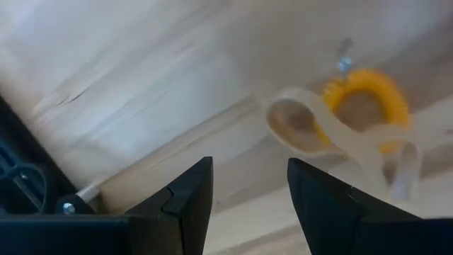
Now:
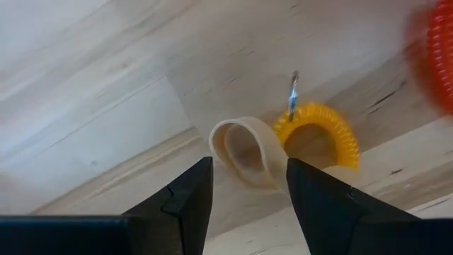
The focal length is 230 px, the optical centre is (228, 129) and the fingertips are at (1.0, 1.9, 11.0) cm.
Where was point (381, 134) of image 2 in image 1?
[432, 95]
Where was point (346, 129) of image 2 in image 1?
[396, 94]
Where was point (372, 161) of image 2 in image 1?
[424, 121]
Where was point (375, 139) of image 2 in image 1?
[427, 99]
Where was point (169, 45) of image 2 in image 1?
[227, 25]
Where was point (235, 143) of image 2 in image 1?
[289, 109]
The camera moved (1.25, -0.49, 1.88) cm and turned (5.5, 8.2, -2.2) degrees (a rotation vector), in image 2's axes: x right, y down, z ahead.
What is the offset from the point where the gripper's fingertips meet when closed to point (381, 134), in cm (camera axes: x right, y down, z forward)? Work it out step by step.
In image 1: (432, 95)
Lens distortion: small
Corrected for the turn = (432, 95) rotated by (-5.5, -8.2, 2.2) degrees = (379, 126)
Shift in y = 126 − 134 = -8 px, too small to triangulate
Estimated depth ≈ 12.3 cm
Right of the camera = (x − centre x) × depth ÷ focal length = (381 − 228) × 12.3 ÷ 230 = 8.2 cm
Down from the camera = (y − centre y) × depth ÷ focal length = (134 − 129) × 12.3 ÷ 230 = 0.3 cm
Offset = (right, down, depth) − fingertips = (8.2, 0.3, 12.3) − (1.0, 1.9, 11.0) = (7.2, -1.6, 1.3) cm
Would the fingertips close on that exact spot? no
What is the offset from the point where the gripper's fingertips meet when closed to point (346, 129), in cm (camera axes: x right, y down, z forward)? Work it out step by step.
In image 1: (396, 94)
Lens distortion: small
Corrected for the turn = (396, 94) rotated by (-5.5, -8.2, 2.2) degrees = (350, 124)
Shift in y = 124 − 129 = -5 px, too small to triangulate
Estimated depth ≈ 11.9 cm
Right of the camera = (x − centre x) × depth ÷ focal length = (346 − 228) × 11.9 ÷ 230 = 6.1 cm
Down from the camera = (y − centre y) × depth ÷ focal length = (129 − 129) × 11.9 ÷ 230 = 0.0 cm
Offset = (right, down, depth) − fingertips = (6.1, 0.0, 11.9) − (1.0, 1.9, 11.0) = (5.1, -1.9, 0.9) cm
Would the fingertips close on that exact spot? no
